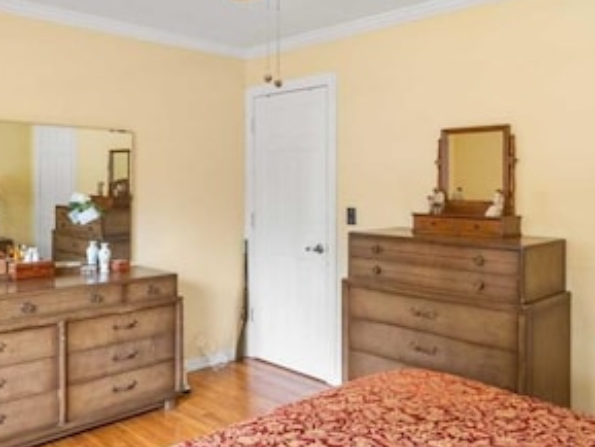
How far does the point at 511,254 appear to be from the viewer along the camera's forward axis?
2675mm

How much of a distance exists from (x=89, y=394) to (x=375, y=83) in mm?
2508

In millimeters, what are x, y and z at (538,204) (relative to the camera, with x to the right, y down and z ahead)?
(1240, -110, 3110)

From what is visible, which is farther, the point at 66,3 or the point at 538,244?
the point at 66,3

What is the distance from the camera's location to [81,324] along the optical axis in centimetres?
319

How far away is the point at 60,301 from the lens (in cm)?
312

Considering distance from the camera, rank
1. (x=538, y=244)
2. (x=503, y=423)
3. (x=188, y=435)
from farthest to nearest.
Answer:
(x=188, y=435)
(x=538, y=244)
(x=503, y=423)

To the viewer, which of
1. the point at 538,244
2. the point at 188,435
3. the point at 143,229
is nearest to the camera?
the point at 538,244

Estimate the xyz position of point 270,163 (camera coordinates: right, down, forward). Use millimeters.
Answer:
(-212, -469, 4435)

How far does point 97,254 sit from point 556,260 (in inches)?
102

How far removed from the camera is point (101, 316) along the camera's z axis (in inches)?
129

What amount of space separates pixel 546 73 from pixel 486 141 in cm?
46

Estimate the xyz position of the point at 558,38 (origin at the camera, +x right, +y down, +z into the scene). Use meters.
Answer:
(1.31, -0.94, 2.95)

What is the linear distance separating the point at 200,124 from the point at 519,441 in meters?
3.26

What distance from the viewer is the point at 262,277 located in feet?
15.0

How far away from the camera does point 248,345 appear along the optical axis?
467 cm

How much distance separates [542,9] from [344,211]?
5.58 feet

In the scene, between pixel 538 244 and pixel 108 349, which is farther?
pixel 108 349

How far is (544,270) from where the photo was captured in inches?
111

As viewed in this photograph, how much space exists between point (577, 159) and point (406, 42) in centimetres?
124

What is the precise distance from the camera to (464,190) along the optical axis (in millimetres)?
3351

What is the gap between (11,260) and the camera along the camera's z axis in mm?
3371

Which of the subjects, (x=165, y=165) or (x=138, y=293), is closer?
(x=138, y=293)
